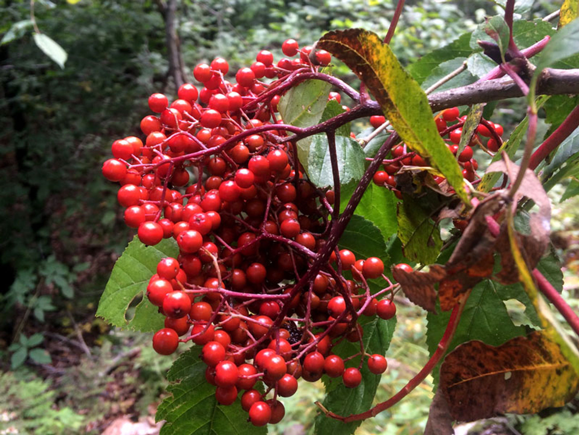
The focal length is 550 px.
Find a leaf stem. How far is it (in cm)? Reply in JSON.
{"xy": [417, 377], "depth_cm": 13.2}
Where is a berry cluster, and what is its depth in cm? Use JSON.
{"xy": [244, 236], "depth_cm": 13.8}
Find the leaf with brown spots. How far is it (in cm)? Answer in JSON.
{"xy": [395, 96], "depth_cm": 11.1}
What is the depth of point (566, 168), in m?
0.14
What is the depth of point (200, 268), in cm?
13.2
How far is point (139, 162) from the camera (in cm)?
13.9
